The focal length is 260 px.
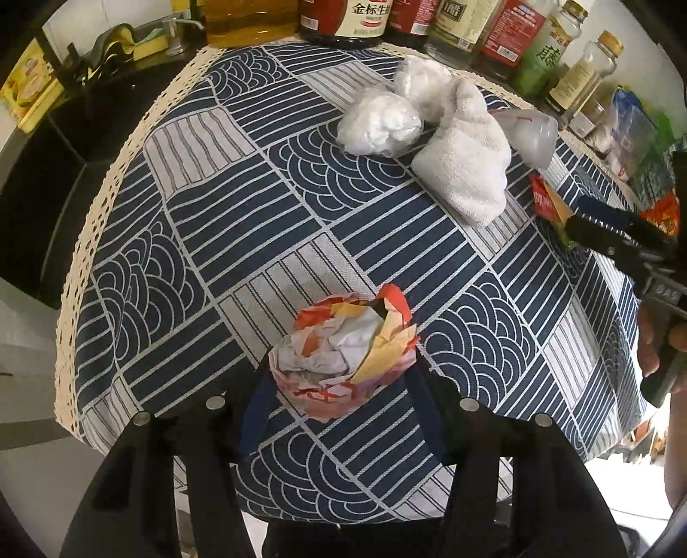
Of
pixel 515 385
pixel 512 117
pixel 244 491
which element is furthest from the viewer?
pixel 512 117

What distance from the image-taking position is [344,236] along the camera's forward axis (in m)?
0.147

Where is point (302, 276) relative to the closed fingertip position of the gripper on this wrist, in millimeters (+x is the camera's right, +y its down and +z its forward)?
(-22, -40, 7)

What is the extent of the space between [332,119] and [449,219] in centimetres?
11.2

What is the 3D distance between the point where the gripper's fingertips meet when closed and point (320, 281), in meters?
0.041

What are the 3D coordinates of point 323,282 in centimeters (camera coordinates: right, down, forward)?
(-1.1, -0.2, 13.9)

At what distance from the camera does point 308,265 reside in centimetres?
14.0

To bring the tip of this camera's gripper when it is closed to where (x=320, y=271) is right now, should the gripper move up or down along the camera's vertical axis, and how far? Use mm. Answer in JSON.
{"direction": "up", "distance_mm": 43}

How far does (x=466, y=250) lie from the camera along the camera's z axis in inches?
6.17

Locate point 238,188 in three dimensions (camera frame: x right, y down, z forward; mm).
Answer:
(-65, -60, 145)

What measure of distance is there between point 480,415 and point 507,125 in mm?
234

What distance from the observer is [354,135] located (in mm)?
135

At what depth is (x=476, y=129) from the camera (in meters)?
0.125

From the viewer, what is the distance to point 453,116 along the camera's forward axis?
0.131 meters

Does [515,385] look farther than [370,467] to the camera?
Yes

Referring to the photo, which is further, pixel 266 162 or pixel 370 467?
pixel 266 162

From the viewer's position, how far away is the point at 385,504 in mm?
110

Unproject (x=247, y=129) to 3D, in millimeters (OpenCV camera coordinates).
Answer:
(-70, -113, 158)

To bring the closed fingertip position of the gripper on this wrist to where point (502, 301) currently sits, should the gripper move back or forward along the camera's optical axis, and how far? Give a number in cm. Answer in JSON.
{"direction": "forward", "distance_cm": 2.2}

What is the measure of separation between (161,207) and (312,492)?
0.189 meters

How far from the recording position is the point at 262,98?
0.168 metres

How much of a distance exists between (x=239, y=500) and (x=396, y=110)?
239mm

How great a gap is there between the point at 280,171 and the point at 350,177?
1.75 inches

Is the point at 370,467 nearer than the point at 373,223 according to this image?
Yes

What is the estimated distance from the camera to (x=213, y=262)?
132mm

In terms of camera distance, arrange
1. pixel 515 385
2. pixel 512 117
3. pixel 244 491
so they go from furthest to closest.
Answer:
pixel 512 117, pixel 515 385, pixel 244 491

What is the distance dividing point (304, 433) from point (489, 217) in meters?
0.166
